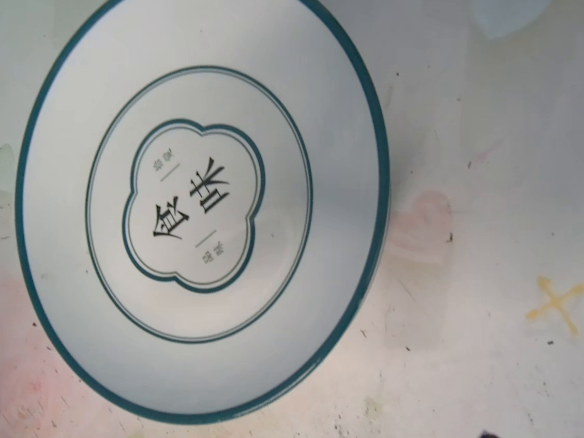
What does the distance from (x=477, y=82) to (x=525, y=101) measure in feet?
0.075

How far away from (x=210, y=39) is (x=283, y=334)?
14.2 cm

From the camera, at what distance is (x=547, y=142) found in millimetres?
160

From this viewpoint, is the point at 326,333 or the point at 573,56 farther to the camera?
the point at 573,56

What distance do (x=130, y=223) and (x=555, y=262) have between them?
21.3cm

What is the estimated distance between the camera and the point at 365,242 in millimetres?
145

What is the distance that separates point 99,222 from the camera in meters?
0.196

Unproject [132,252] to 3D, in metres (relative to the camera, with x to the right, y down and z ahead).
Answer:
(-0.088, 0.019, 0.195)

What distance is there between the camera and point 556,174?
0.158m

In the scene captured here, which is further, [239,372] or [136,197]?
[136,197]

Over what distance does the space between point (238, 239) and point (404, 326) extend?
0.309 ft

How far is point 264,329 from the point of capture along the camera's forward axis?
167mm

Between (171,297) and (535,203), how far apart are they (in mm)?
184

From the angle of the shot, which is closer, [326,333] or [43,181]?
[326,333]

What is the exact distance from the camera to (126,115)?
0.199 m

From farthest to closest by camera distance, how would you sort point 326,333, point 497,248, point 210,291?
1. point 210,291
2. point 497,248
3. point 326,333

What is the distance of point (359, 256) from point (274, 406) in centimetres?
9.9

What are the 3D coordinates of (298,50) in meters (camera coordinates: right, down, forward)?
(0.003, -0.069, 0.165)

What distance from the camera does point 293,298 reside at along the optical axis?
0.167 metres

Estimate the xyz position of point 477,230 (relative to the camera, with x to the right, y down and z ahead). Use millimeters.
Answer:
(88, 6, 165)

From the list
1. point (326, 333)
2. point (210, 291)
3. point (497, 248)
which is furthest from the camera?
point (210, 291)

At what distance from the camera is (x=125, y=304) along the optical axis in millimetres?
188

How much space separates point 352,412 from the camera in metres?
0.172
